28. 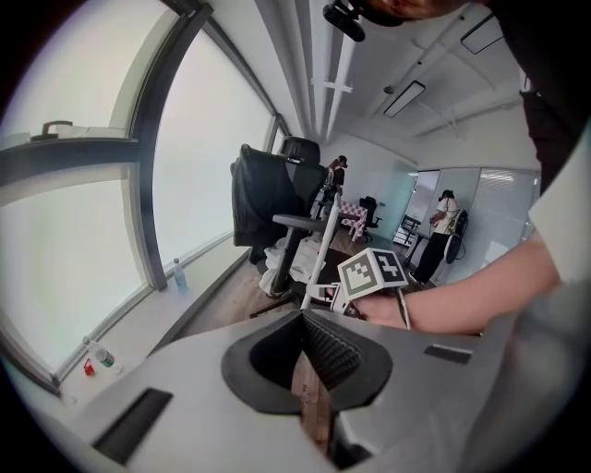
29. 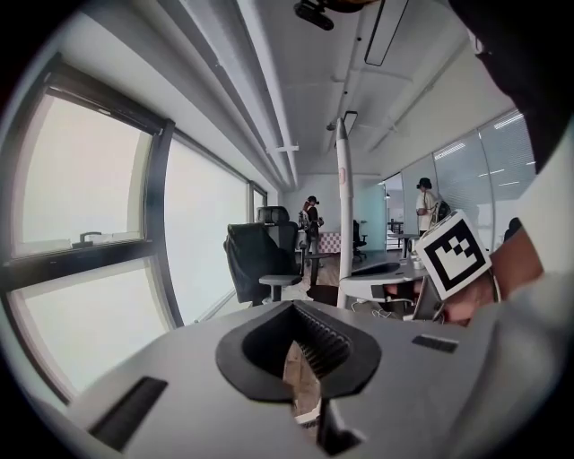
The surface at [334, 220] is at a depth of 372.3 cm.
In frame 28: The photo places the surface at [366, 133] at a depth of 284.0 cm.
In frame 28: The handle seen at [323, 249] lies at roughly 37.0 cm from the camera.
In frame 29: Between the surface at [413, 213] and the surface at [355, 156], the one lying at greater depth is the surface at [355, 156].
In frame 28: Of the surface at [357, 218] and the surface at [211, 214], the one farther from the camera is the surface at [211, 214].
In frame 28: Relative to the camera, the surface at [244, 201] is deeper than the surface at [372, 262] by 47.1 cm.
